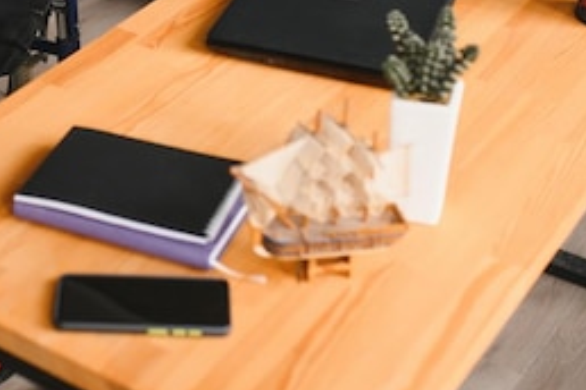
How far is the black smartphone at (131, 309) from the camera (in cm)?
138.3
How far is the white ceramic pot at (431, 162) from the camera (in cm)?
147.9
